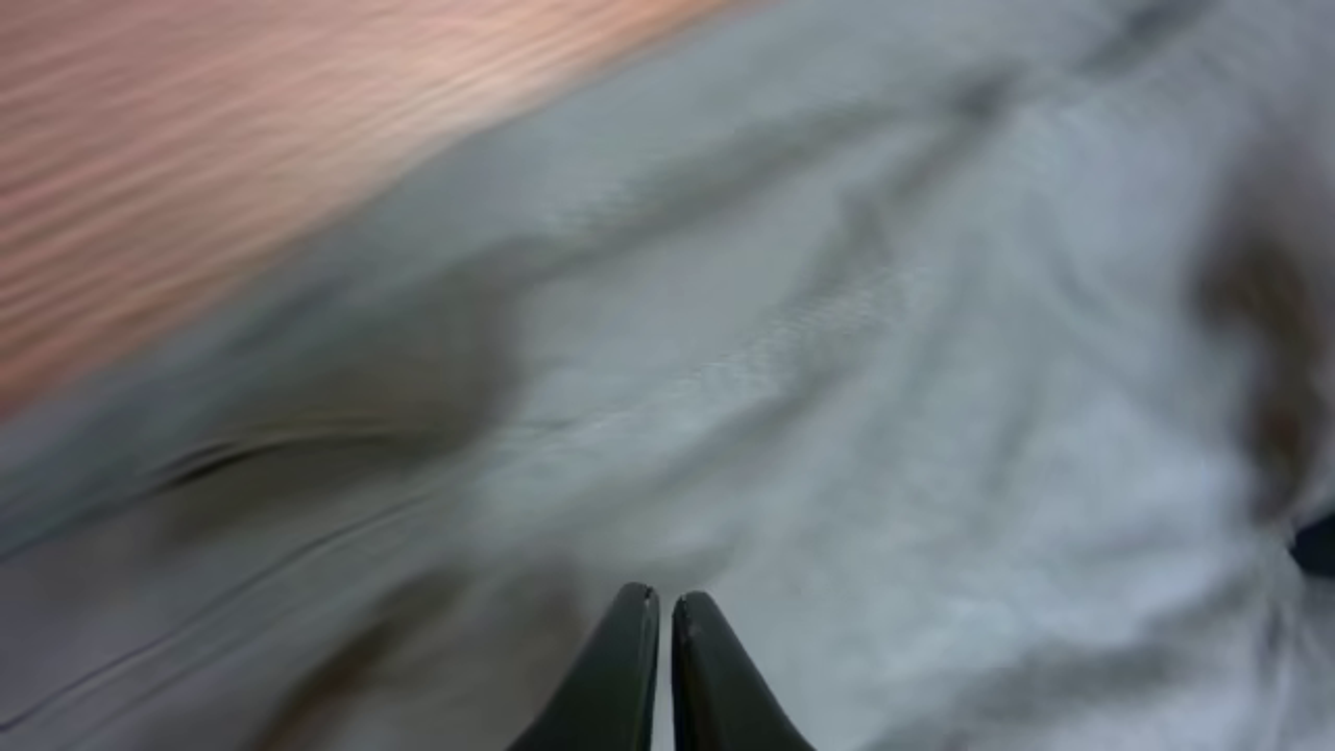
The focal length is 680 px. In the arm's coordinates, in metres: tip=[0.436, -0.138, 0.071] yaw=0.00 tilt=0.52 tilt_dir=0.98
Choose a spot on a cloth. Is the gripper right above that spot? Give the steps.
Cloth: at (822, 334)
Where the gripper would land: (570, 499)
Error right in the image: about 0.071 m
Error up in the image: about 0.044 m
Image right, in the arm's axes = (cos(yaw), sin(yaw)) = (cos(0.00), sin(0.00)) = (1.000, 0.000)
Image up, in the arm's axes = (-sin(yaw), cos(yaw)) = (0.000, 1.000)
Move = error right * image right + error up * image up = 0.071 * (1.000, 0.000) + 0.044 * (0.000, 1.000) = (0.071, 0.044) m
Target = tip + move = (0.436, -0.138) + (0.071, 0.044) = (0.507, -0.094) m
Length of the move = sqrt(0.071^2 + 0.044^2) = 0.084 m
Lined up (within 0.02 m)? 0.084 >= 0.02, so no
